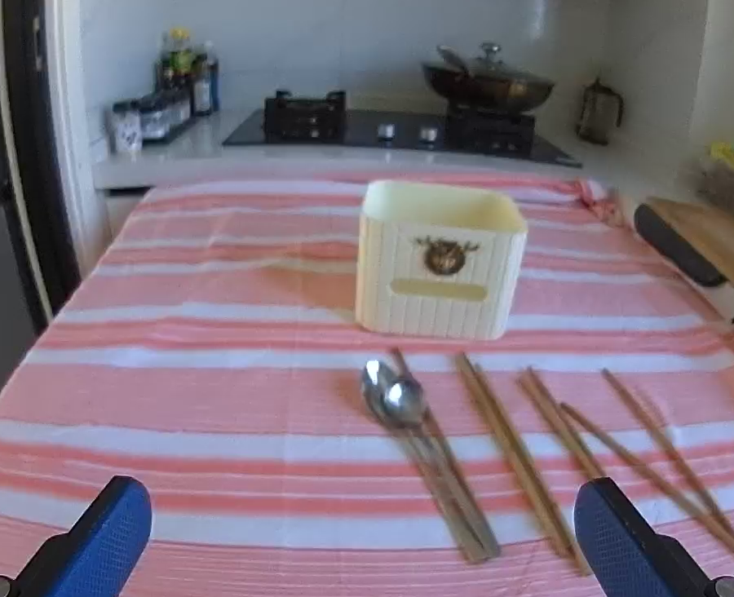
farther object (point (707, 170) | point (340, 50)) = point (340, 50)
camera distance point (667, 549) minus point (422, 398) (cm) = -34.3
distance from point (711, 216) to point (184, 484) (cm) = 92.9
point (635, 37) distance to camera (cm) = 110.2
